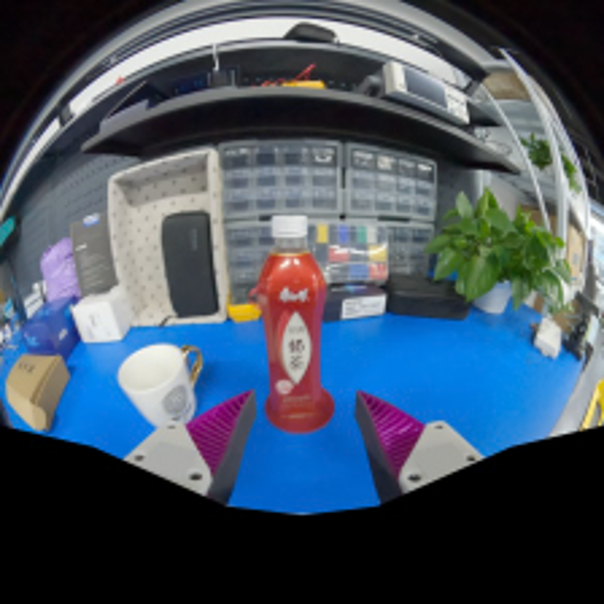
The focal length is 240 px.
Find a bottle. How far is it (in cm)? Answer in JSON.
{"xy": [289, 289], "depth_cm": 20.9}
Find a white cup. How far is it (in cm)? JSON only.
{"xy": [171, 392], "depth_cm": 20.1}
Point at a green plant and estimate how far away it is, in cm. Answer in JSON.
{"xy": [486, 249], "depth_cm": 35.3}
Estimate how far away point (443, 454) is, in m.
0.063
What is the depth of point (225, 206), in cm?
47.7
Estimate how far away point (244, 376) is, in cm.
33.0
